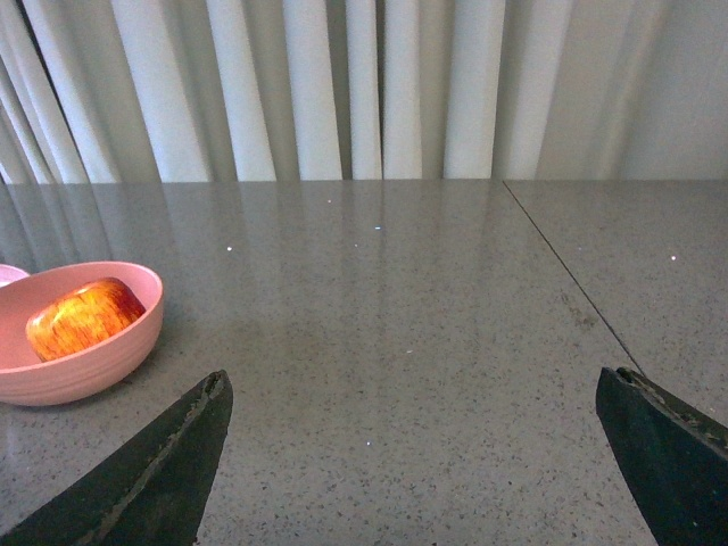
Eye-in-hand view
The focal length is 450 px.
1. What's the camera depth reading for the bowl seen at (80, 369)? Report lengths in cm.
26.0
2. What's the camera depth reading for the spot at (3, 324)? Report lengths in cm.
31.8
3. What's the camera depth reading for the spot at (396, 266)? Report lengths in cm.
45.9
4. What's the camera depth reading for the spot at (543, 506)? Report lengths in cm.
23.3
